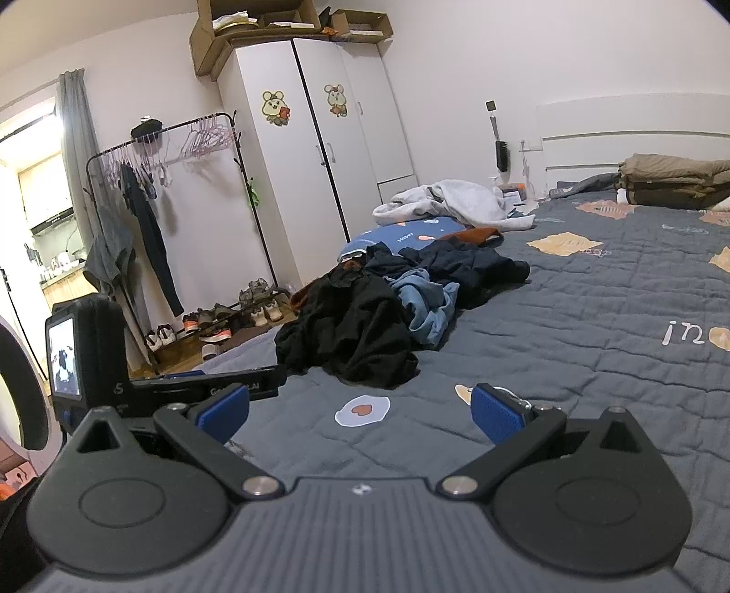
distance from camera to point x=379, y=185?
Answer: around 236.0 cm
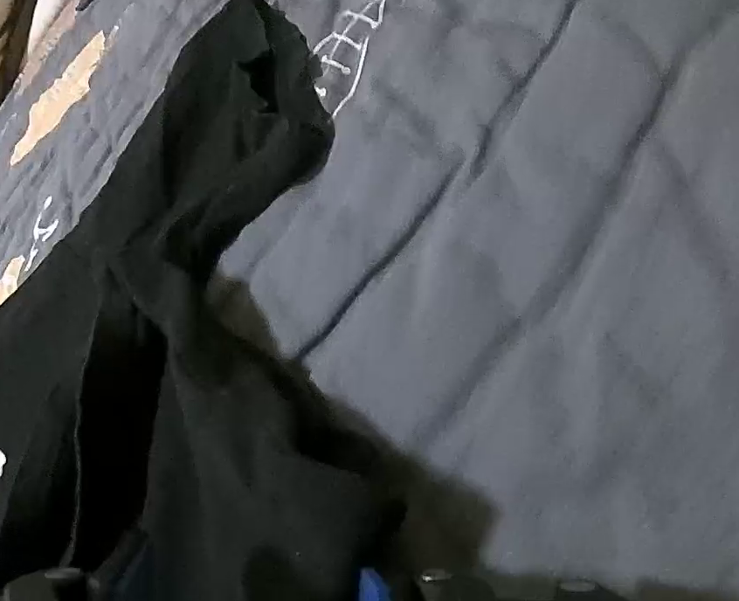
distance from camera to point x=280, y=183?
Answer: around 27.0 cm
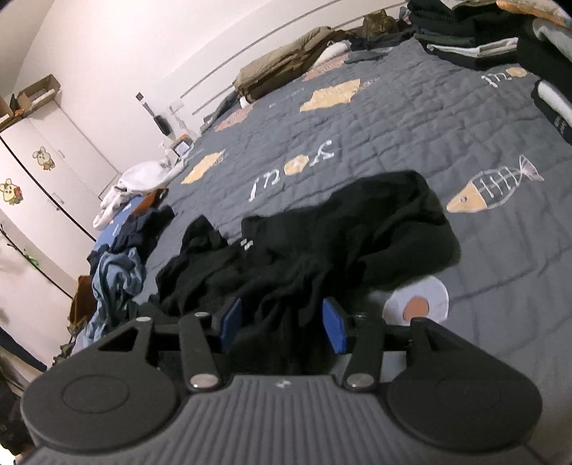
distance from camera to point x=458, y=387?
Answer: around 4.5 cm
